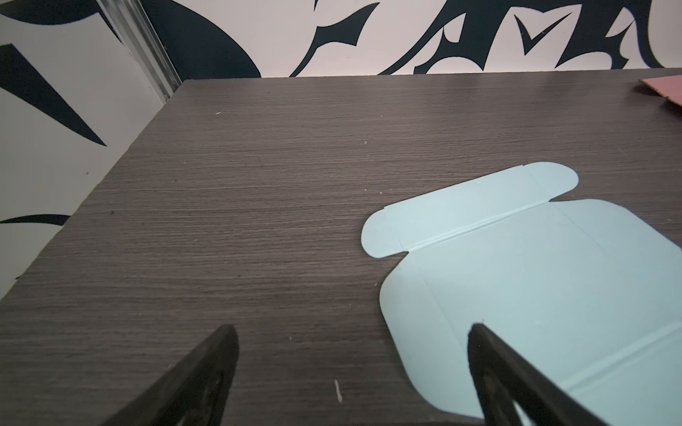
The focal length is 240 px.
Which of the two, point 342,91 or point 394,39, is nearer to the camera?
point 342,91

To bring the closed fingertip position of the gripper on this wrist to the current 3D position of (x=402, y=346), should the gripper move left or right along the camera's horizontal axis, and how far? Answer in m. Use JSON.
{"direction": "right", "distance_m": 0.034}

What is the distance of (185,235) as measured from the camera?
202 millimetres

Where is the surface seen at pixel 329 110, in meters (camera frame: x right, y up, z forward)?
(-0.027, 0.115, 0.318)

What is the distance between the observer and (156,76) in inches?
15.12

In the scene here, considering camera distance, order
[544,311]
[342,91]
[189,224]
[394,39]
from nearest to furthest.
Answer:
[544,311] < [189,224] < [342,91] < [394,39]

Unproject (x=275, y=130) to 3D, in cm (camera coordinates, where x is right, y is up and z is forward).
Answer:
(-9.1, 8.3, 29.3)

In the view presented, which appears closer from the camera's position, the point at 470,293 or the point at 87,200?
the point at 470,293

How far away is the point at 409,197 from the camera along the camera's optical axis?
222mm

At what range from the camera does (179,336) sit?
15.4 cm

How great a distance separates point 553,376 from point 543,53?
18.17 inches

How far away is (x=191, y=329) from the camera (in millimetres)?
157

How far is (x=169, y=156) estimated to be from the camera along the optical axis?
267 millimetres

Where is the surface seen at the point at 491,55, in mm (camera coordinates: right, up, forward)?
(234, 227, 394)

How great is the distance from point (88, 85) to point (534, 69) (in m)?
0.657

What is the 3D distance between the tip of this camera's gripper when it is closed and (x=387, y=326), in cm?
7.0

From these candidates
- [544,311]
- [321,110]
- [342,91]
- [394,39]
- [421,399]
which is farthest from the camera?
[394,39]

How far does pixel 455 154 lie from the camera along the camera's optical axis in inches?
10.12

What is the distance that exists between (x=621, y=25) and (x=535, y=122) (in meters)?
0.271

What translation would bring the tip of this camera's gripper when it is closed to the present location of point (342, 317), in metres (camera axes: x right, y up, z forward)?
(-0.004, -0.020, 0.065)

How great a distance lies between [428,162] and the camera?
25.0cm

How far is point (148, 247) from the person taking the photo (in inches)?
7.69

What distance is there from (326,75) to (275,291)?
356 millimetres

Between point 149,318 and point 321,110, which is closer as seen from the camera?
point 149,318

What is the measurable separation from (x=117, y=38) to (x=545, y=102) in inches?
23.44

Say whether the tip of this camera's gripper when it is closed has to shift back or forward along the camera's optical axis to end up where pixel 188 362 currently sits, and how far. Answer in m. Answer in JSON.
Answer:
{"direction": "back", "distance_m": 0.023}

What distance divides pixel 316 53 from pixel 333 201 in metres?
0.283
